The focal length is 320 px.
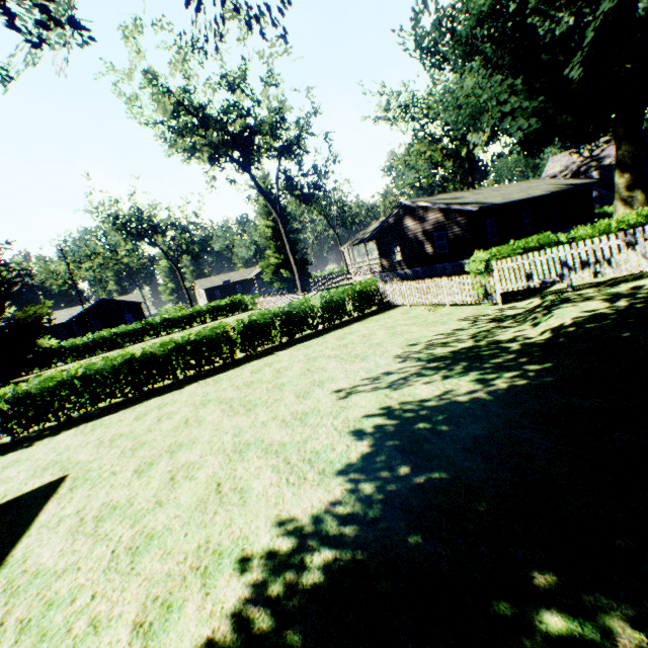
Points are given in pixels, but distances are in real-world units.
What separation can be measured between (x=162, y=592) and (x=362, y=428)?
12.7 feet

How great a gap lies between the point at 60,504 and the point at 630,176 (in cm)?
3294

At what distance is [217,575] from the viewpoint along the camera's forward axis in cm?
392

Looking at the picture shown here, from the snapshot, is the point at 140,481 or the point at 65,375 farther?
the point at 65,375

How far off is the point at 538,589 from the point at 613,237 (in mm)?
10432

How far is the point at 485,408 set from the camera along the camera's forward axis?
6.05 metres

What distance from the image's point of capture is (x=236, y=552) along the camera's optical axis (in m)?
4.20

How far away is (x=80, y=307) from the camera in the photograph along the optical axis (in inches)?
2355

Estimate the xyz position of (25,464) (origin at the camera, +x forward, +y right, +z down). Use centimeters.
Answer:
(890, -819, 385)

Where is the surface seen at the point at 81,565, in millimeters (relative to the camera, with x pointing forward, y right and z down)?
(4641, -3473, 3459)

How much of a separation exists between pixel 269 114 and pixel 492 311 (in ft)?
73.2

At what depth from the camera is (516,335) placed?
30.7 feet

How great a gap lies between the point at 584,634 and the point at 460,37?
26.3 m

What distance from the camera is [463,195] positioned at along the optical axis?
90.2 feet

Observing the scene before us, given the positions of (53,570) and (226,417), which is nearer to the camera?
(53,570)

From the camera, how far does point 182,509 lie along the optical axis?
5.31 meters

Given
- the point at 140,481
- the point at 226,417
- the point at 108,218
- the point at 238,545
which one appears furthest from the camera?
the point at 108,218

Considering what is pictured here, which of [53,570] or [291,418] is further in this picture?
[291,418]

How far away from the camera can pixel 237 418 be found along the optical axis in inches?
332

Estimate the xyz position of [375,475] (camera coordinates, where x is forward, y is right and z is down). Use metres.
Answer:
(4.99, 0.79, 2.33)

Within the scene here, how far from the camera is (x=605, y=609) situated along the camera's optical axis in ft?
8.82

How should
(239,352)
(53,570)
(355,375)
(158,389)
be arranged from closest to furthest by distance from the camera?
1. (53,570)
2. (355,375)
3. (158,389)
4. (239,352)

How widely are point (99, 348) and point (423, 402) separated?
36.1 meters
